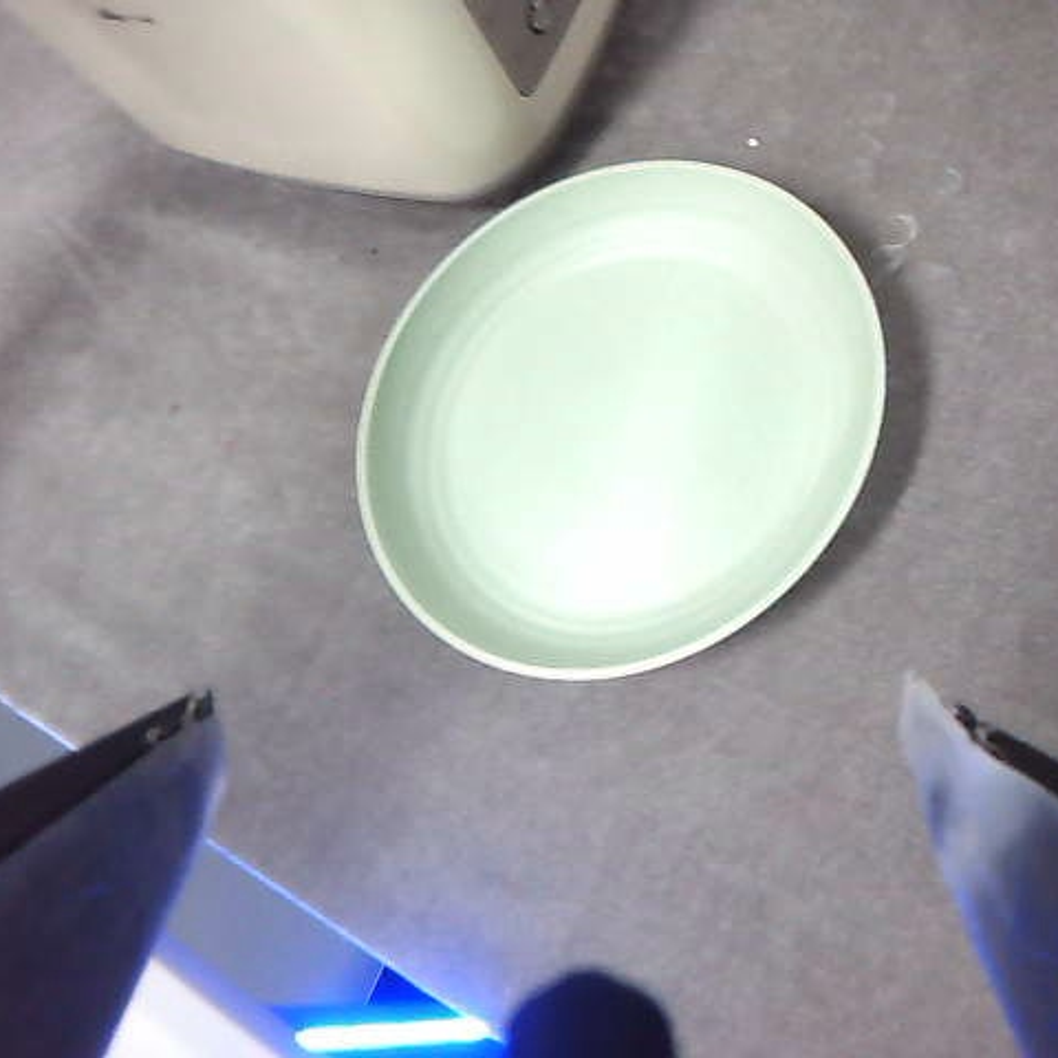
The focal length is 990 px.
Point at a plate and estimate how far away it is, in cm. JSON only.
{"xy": [622, 422], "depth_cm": 36.6}
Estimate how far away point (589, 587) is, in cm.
35.2
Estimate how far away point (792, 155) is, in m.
0.381
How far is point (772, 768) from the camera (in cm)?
31.7
